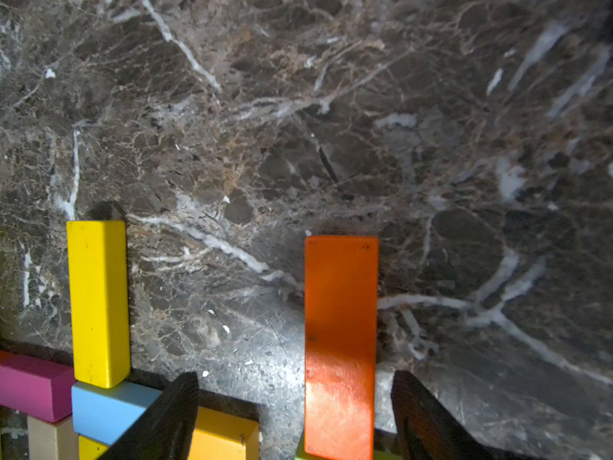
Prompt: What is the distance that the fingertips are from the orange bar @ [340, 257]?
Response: The Euclidean distance from the gripper fingertips to the orange bar @ [340, 257] is 1.9 inches.

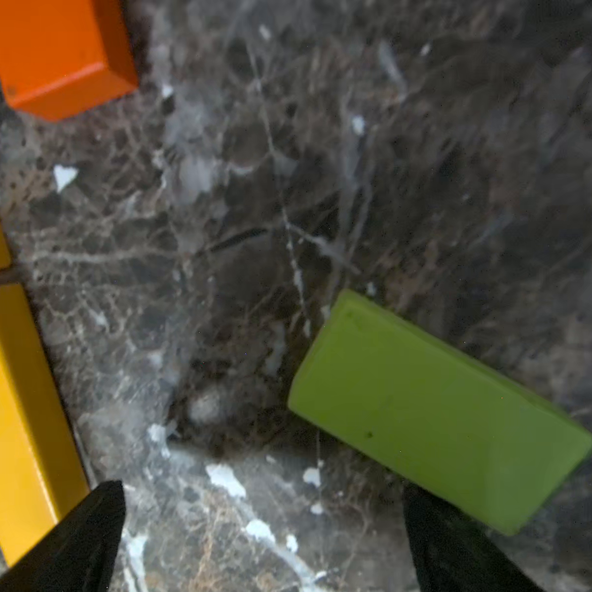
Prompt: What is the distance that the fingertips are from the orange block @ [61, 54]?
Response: The Euclidean distance from the gripper fingertips to the orange block @ [61, 54] is 4.5 inches.

